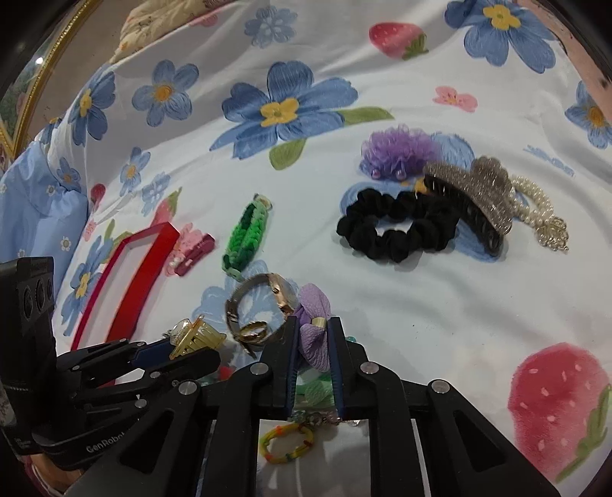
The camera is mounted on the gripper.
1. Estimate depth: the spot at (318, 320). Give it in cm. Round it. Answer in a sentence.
Looking through the camera, the spot at (318, 320) is about 12 cm away.
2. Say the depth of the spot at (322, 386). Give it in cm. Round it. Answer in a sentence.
In this image, the depth of the spot at (322, 386) is roughly 12 cm.
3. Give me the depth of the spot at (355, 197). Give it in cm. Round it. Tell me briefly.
The depth of the spot at (355, 197) is 20 cm.
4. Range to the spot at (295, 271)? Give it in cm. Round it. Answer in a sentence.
The camera is separated from the spot at (295, 271) by 19 cm.
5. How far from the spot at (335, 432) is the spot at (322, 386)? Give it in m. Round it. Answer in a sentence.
Measured in 3D, the distance from the spot at (322, 386) to the spot at (335, 432) is 0.03 m.
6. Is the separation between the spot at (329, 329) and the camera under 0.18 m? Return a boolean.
True
